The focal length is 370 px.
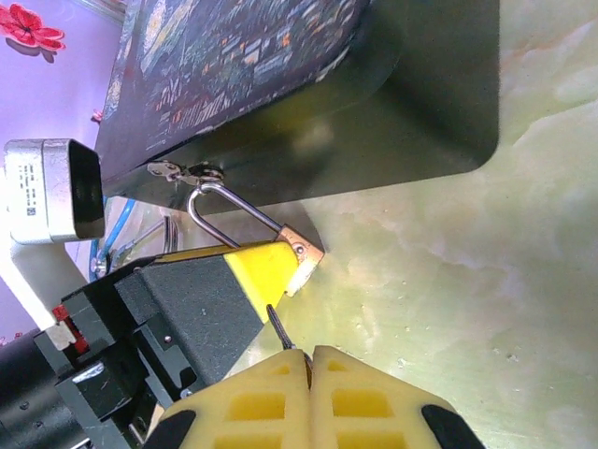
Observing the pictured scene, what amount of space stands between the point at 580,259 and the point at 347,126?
8.3cm

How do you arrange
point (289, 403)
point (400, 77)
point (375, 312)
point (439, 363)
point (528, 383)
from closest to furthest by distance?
point (289, 403) → point (400, 77) → point (528, 383) → point (439, 363) → point (375, 312)

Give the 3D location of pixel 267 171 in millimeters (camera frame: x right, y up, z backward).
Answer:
(-15, 24, -165)

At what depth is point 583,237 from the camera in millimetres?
112

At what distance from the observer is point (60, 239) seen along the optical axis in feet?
0.487

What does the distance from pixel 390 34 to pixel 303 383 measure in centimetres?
7.9

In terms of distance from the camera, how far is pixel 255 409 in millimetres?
72

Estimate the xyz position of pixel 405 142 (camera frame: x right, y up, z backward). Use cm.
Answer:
(3.4, 2.7, -11.8)

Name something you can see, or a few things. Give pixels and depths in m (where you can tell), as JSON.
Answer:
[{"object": "desk", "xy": [448, 282], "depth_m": 0.140}, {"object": "key", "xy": [281, 327]}, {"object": "tin", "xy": [281, 84], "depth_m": 0.096}]

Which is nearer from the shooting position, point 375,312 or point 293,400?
point 293,400

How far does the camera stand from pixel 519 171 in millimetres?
129

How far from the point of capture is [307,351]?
0.186 m

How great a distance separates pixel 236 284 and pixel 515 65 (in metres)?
0.141

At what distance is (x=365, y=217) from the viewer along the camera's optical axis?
176 millimetres

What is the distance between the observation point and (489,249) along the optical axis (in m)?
0.131

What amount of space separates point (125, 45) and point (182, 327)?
0.686 ft

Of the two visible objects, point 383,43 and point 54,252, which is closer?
point 383,43

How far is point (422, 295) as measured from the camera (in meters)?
0.147
